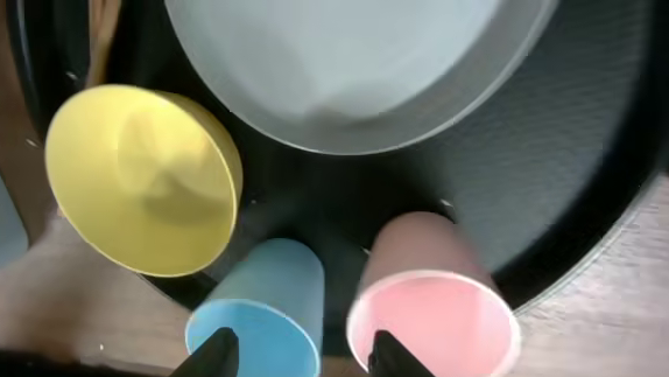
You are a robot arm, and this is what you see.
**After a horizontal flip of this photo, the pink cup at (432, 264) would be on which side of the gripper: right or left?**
left

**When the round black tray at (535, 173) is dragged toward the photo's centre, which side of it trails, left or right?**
right

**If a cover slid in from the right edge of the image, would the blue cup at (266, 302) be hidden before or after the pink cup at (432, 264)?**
after

